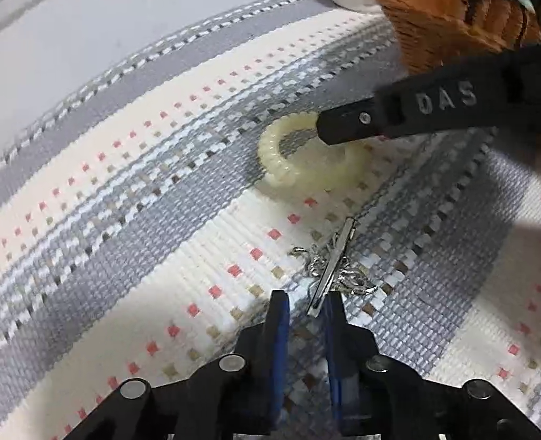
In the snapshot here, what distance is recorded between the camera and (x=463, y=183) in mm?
161

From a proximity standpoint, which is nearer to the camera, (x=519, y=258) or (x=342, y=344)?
(x=342, y=344)

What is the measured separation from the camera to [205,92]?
8.66 inches

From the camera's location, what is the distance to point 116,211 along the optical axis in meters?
0.171

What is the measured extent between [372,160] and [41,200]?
0.210m

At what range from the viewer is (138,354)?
0.128 m

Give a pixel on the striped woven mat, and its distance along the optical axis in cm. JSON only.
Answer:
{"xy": [105, 223], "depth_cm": 16.7}

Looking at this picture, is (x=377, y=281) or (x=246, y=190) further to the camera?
(x=246, y=190)

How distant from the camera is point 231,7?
28.7cm

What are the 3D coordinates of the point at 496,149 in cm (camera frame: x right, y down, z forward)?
(14.8, -4.7, 17.3)

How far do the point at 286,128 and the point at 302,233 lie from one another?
63 millimetres

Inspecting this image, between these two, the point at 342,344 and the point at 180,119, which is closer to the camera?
the point at 342,344

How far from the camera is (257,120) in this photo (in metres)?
0.200

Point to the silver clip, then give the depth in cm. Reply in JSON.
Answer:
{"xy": [332, 271], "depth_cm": 14.2}

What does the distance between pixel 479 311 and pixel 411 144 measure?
0.346 ft

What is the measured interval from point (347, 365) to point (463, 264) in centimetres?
9.3

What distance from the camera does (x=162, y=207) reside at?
0.556 ft

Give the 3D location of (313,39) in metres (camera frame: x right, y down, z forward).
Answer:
(0.034, -0.160, 0.256)

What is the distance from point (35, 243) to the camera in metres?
0.162
